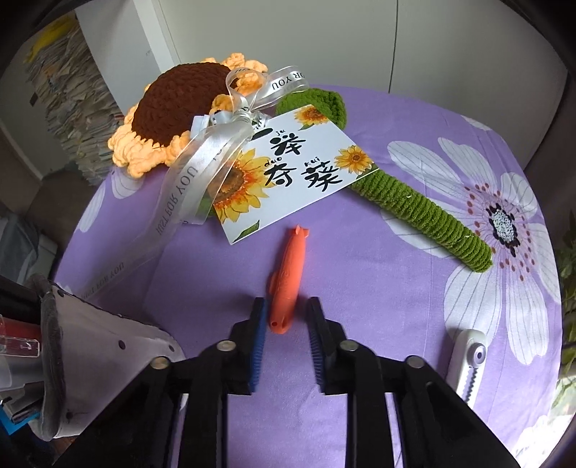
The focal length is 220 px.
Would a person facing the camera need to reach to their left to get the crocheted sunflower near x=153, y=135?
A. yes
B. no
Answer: B
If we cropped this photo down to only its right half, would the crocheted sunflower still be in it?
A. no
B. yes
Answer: A
